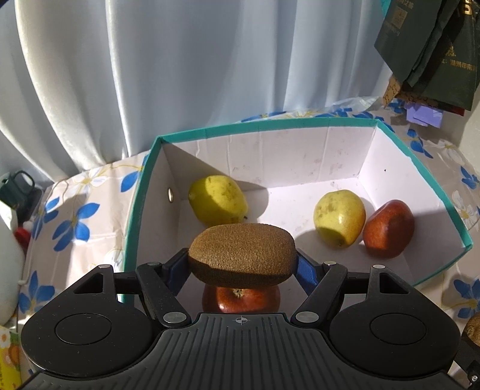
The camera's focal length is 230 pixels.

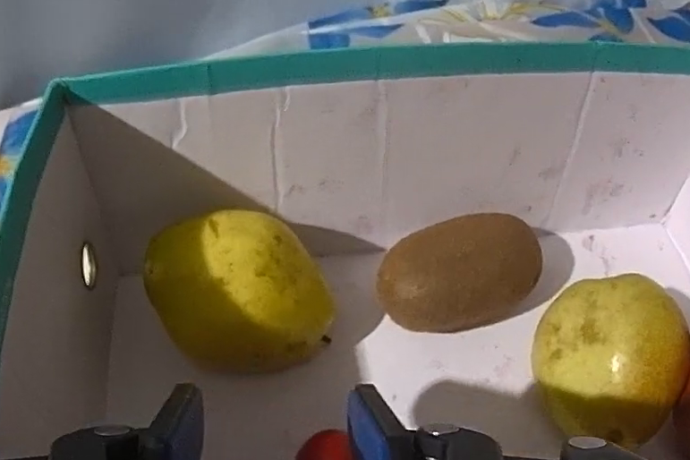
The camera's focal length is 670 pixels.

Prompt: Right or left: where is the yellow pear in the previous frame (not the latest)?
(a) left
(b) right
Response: b

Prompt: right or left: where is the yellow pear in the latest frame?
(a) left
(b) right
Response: a

